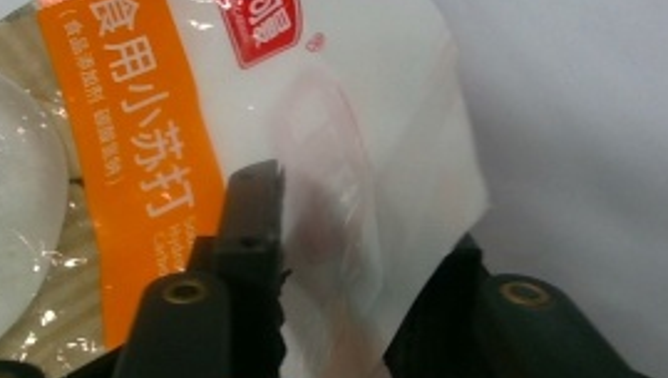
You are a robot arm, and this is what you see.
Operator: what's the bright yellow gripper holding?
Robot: the gripper is actually black, not yellow, and it's at a white plastic package with an orange strip.
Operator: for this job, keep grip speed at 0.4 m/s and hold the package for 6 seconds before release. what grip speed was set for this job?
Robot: 0.4 m/s
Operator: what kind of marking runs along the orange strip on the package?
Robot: it has large chinese characters printed in white, with smaller text beside them.
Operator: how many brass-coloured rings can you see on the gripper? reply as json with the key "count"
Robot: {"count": 2}
Operator: Estimate the camera's range to the bag at column 155, row 135. Measure in cm. Number only.
Robot: 14.5
Operator: Say the depth of point column 48, row 128. Measure in cm. Number only.
Robot: 15.0
Operator: what is the distance from camera to point column 651, row 53 minus the distance to point column 281, row 152
Measure in cm. Number only.
Robot: 3.5
